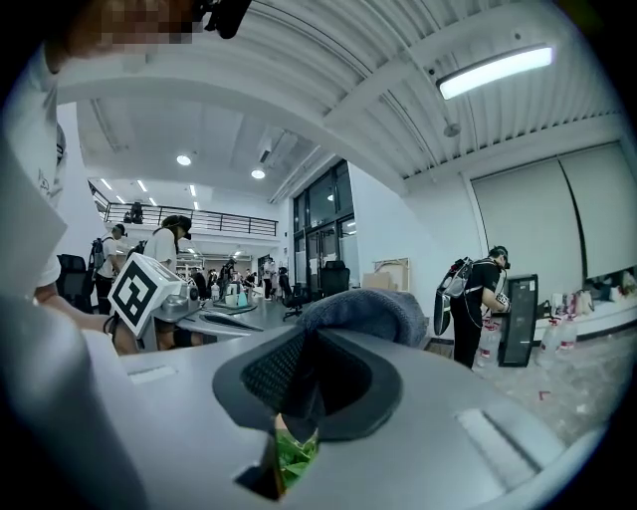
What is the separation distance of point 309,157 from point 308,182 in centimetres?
116.7

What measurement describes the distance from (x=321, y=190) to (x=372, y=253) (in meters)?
3.523

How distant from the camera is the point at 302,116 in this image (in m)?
1.175

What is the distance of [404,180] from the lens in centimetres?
269.1

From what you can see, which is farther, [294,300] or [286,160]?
[286,160]

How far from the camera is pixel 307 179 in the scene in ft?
18.552

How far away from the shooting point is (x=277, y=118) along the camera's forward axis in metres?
1.166

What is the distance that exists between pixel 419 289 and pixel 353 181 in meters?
3.075

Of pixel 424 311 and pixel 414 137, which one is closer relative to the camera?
pixel 414 137

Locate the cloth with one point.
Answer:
[367, 310]

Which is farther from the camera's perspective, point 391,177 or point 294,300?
point 294,300

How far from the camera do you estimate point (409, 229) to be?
103.88 inches

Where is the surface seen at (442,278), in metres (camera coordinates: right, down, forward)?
(2.171, 0.459, 2.096)

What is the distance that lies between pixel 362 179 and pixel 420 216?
5.872ft

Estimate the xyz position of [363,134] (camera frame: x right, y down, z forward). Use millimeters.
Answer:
(648, -1557, 1658)

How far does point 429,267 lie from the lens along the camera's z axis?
229.2 centimetres

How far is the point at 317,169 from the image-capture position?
5136 millimetres

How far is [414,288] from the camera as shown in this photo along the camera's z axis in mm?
2449
